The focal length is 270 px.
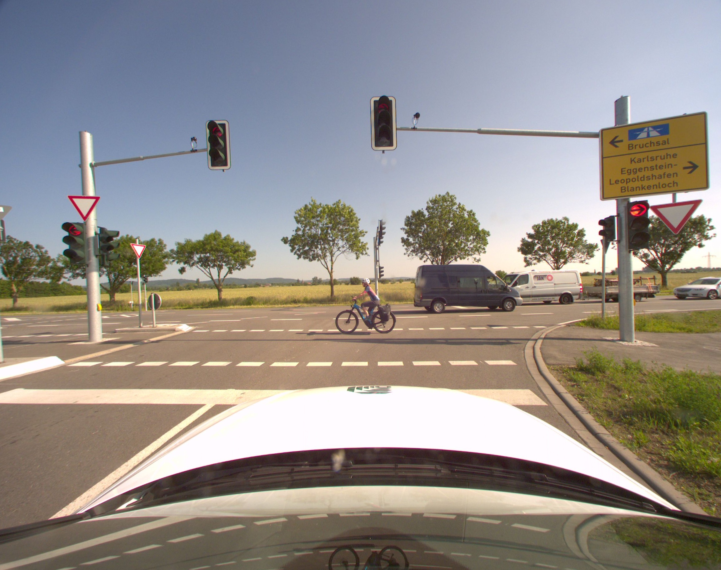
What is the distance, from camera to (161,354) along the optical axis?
6177 millimetres

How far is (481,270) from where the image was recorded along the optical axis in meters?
14.3

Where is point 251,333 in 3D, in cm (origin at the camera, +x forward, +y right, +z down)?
(901, -382, 163)

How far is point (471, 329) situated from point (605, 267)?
5123 mm

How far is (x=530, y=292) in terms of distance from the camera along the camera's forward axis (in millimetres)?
17657

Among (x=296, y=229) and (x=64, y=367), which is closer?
(x=64, y=367)

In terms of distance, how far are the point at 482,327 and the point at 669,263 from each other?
42.6m

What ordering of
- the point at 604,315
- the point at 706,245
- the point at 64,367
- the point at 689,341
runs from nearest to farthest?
the point at 64,367 < the point at 689,341 < the point at 604,315 < the point at 706,245

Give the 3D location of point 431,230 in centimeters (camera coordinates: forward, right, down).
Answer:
(3252, 795, -624)

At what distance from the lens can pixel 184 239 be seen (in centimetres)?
3216

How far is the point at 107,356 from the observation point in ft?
19.8

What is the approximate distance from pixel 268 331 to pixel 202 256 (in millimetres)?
28546

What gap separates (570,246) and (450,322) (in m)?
32.2

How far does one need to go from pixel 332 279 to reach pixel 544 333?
27.5 m

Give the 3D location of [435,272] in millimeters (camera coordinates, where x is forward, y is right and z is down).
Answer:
(14369, 3711, -589)

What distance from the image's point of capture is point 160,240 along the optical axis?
38.5m

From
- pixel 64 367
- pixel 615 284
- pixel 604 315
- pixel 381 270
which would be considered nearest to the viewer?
pixel 64 367

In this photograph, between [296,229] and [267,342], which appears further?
[296,229]

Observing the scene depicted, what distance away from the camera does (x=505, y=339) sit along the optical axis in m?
7.16

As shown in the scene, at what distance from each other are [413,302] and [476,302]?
3300 mm

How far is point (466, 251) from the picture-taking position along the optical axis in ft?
98.9

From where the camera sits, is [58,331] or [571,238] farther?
[571,238]

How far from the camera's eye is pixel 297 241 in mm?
30149
